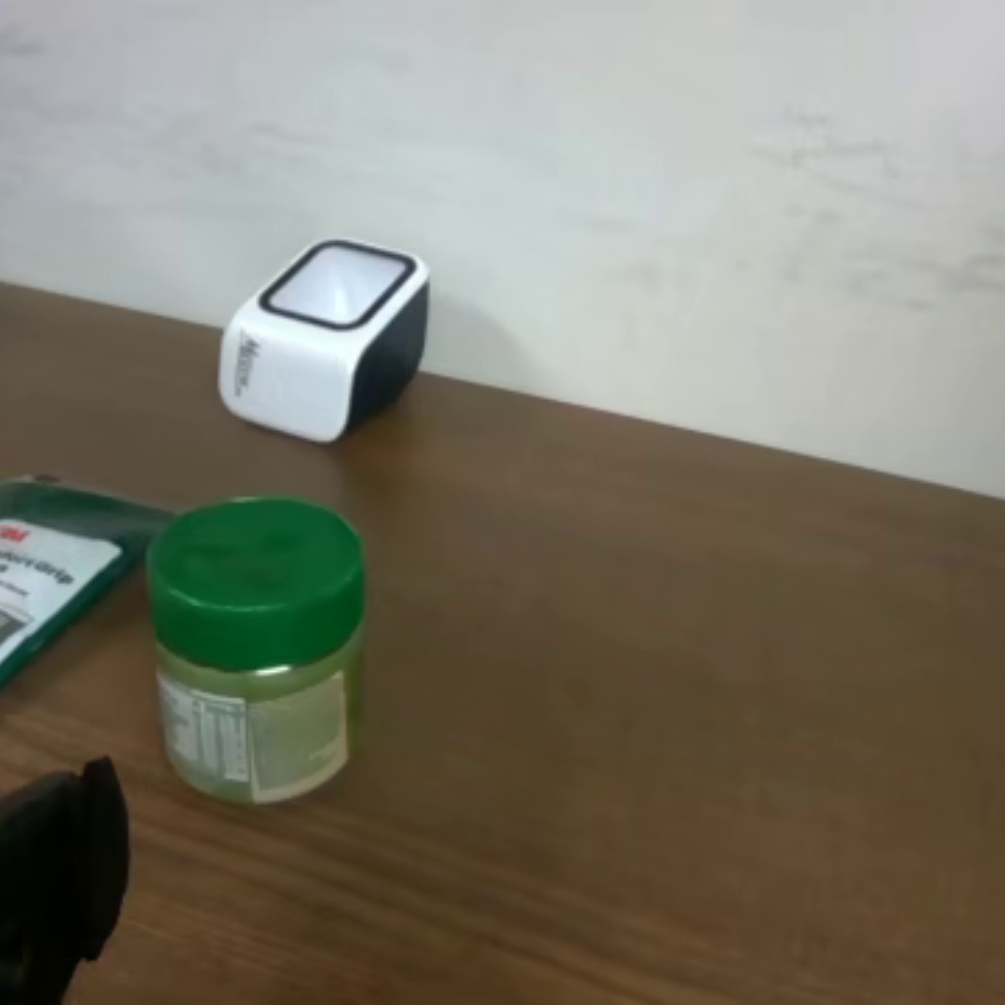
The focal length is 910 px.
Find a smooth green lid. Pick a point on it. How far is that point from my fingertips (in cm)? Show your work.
Where the fingertips would meet: pixel (548, 832), depth ≈ 9.5 cm
Smooth green lid: pixel (258, 562), depth ≈ 27.9 cm
Ahead = object depth - fingertip depth = 27.9 - 9.5 = 18.4 cm
Right of the fingertips ≈ -9.0 cm
Down from the fingertips ≈ -1.5 cm
Straight-line distance = sqrt(ahead^2 + right^2 + down^2) = sqrt(18.4^2 + (-9.0)^2 + (-1.5)^2) = 20.5 cm
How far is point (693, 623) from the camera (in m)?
0.427
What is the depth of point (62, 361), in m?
0.587
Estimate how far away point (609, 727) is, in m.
0.358
